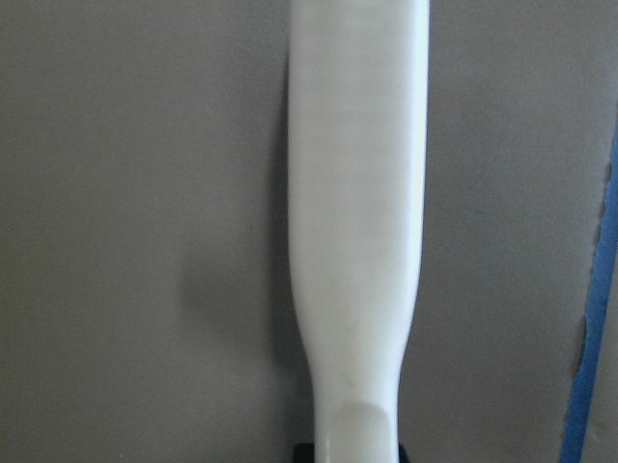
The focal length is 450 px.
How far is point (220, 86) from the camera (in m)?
0.21
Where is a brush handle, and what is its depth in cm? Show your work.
Position in the image: (357, 50)
Edge pixels: (289, 230), (421, 232)
Apparent span = √((421 - 289)² + (232 - 230)²) = 132 px
Actual span ≈ 4.5 cm
Depth = focal length × actual span / apparent span = 450 × 4.5 / 132 = 15.3 cm
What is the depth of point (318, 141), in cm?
14.9
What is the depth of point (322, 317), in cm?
14.4
